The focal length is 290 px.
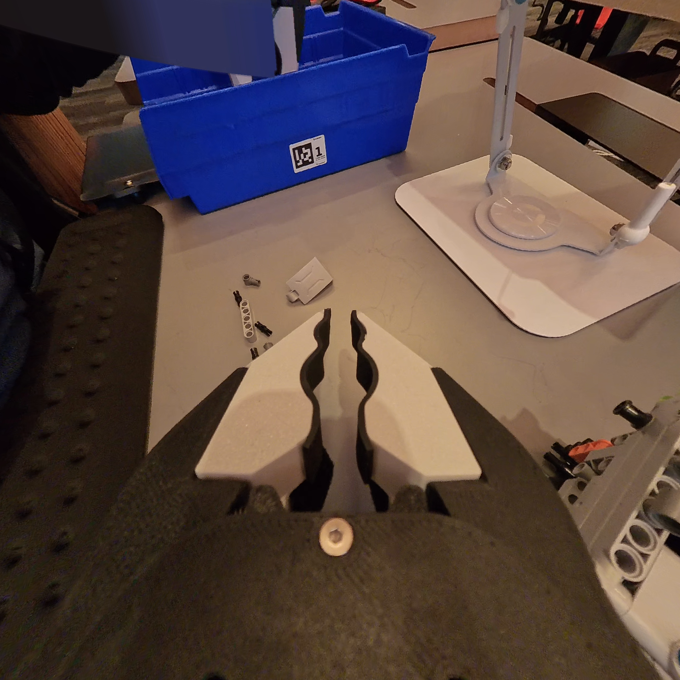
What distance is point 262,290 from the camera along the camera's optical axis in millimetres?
256

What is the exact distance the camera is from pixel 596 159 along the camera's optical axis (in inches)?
12.78

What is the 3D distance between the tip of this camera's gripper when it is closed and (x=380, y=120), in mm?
284

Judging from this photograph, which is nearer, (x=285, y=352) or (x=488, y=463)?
(x=488, y=463)

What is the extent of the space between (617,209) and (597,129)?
166mm

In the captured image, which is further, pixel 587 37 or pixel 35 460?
pixel 587 37

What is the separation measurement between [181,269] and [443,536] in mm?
304

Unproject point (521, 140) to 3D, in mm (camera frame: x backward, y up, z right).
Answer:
(-358, 251, 228)

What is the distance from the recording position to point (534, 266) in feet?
0.80

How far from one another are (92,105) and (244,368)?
388.3 centimetres

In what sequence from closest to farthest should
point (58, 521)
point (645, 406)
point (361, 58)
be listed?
point (58, 521) → point (645, 406) → point (361, 58)

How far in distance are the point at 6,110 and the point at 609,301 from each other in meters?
0.64

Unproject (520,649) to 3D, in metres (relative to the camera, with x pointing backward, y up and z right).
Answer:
(-0.038, -0.042, 0.024)

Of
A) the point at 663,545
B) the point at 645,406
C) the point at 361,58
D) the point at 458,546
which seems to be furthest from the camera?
the point at 361,58

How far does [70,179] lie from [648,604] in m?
0.77

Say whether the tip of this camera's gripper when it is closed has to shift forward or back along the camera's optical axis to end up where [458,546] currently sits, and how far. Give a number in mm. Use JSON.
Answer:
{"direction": "back", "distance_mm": 104}

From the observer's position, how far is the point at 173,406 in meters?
0.20

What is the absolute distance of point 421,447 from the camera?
0.227 ft

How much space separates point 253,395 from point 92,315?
0.23 m

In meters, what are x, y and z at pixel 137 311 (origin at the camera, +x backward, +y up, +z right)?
(-0.234, 0.023, -0.167)

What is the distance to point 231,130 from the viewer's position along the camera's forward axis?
265 mm

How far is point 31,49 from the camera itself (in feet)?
0.94

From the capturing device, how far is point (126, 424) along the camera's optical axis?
7.28 inches

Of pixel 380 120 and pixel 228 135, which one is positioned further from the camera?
pixel 380 120

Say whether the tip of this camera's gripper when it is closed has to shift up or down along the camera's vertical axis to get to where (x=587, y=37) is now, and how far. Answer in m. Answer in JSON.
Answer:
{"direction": "up", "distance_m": 1.785}

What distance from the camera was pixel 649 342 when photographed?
20.4 cm

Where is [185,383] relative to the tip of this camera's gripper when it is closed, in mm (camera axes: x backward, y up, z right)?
(-60, -47, -116)
